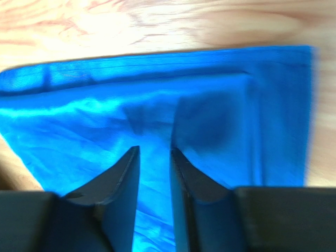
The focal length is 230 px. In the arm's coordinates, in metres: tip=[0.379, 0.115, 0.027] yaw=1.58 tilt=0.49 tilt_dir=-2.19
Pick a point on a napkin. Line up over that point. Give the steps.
Napkin: pixel (91, 121)
Going straight down, the gripper lands at: (158, 143)
Error right in the picture: about -0.052 m
Error up in the picture: about 0.008 m
Picture right, in the arm's axes = (cos(yaw), sin(yaw)) = (cos(1.58), sin(1.58)) = (-0.009, 1.000)
Picture up, in the arm's axes = (-sin(yaw), cos(yaw)) = (-1.000, -0.009)
Move = error right * picture right + error up * picture up = -0.052 * (-0.009, 1.000) + 0.008 * (-1.000, -0.009) = (-0.008, -0.052) m
Goal = tip + move = (0.379, 0.115) + (-0.008, -0.052) = (0.371, 0.063) m
Distance to move = sqrt((-0.008)^2 + (-0.052)^2) = 0.053 m
Already lined up (within 0.02 m)? 0.053 >= 0.02, so no
